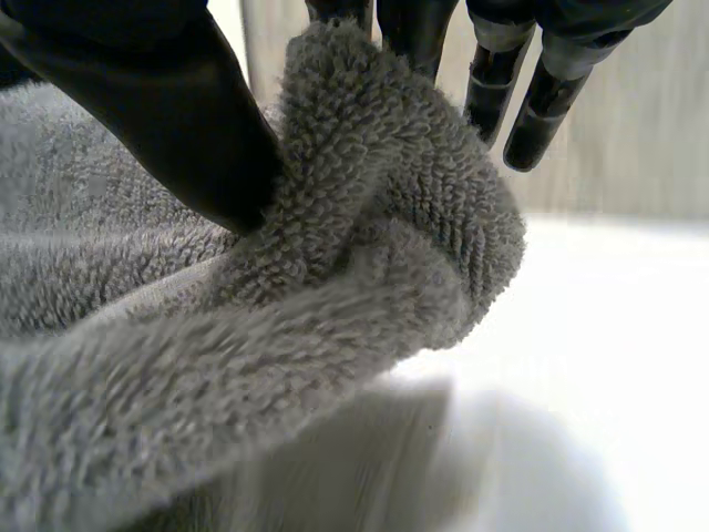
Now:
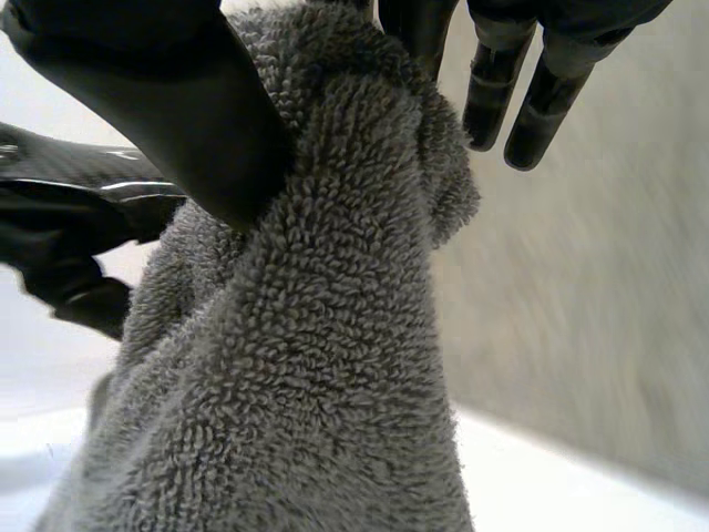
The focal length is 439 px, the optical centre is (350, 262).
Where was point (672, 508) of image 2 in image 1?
[598, 222]
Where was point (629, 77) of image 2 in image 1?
out of view
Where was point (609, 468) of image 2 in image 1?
[544, 209]
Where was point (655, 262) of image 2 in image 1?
out of view
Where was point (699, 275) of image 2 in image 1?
out of view
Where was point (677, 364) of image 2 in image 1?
[601, 89]
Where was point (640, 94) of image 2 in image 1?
out of view
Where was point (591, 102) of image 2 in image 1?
out of view
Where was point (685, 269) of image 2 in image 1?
out of view
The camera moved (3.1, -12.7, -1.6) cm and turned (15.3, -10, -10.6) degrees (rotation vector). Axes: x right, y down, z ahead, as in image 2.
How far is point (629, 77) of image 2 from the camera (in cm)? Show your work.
In image 1: out of view, so can't triangulate
Depth by eye ≈ 55.0 cm
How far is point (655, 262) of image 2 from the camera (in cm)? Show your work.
In image 1: out of view, so can't triangulate
Depth by eye ≈ 53.1 cm
